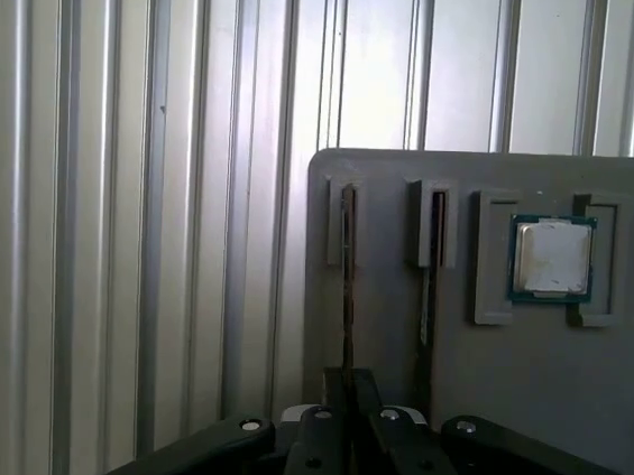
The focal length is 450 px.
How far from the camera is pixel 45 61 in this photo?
0.198 metres

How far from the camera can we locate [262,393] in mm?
205

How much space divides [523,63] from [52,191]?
0.221 m

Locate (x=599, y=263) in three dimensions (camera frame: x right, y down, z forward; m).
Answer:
(0.121, 0.011, 0.189)

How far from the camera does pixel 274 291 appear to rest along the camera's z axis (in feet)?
0.666

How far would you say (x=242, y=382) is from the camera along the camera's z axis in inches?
8.07

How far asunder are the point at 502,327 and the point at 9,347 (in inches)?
8.96

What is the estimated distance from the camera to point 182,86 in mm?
199

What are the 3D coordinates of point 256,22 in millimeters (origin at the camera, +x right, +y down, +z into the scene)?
(-27, -96, 198)

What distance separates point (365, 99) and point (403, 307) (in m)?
0.095

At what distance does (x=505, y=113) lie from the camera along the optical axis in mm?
200

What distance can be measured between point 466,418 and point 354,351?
8.7 cm

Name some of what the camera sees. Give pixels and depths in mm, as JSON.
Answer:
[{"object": "square processor", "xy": [552, 258], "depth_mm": 186}, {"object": "tray", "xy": [539, 376], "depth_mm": 201}, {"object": "ram", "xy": [348, 276], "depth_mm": 191}]

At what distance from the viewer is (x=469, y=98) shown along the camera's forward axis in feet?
0.656

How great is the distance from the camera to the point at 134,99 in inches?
7.84
